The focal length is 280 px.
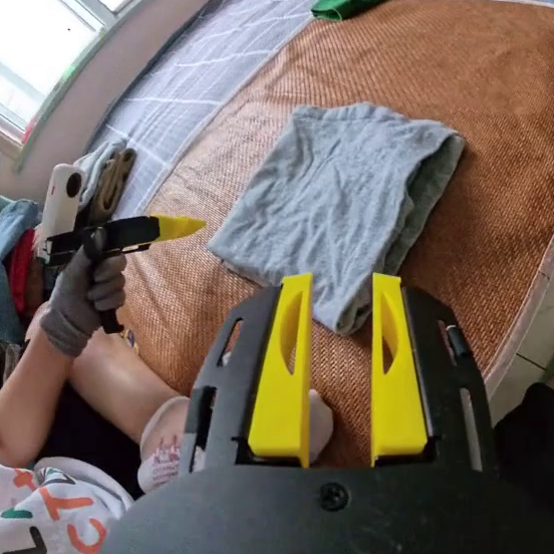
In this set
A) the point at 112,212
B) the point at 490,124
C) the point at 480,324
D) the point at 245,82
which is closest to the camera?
the point at 480,324

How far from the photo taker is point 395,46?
41.1 centimetres

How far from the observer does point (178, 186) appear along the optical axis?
0.626m

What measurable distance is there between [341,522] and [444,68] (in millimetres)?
544

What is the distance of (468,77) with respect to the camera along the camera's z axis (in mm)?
298

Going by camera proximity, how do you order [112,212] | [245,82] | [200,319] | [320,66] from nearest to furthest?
[200,319] → [320,66] → [245,82] → [112,212]

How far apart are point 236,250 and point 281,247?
0.265ft

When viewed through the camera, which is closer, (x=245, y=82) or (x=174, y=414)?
(x=174, y=414)

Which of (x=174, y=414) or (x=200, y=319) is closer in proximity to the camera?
(x=174, y=414)

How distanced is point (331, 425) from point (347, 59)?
639 millimetres

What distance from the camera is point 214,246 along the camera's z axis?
1.385 feet

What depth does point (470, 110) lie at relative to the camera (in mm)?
276

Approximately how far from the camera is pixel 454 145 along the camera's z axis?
0.265 metres

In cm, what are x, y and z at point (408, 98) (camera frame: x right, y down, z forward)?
(18.1, -27.3, 34.3)

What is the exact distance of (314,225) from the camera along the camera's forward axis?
1.079 ft

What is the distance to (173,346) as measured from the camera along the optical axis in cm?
44.3

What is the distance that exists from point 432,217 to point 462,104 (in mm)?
194

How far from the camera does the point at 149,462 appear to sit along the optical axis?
304 millimetres

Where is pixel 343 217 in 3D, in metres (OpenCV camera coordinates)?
(0.075, -0.069, 0.314)

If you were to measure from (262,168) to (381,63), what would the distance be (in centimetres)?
30.6

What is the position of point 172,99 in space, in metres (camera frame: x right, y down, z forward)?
(-0.457, -0.688, 0.996)

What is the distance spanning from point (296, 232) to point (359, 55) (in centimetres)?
43.6

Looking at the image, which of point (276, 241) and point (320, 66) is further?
point (320, 66)
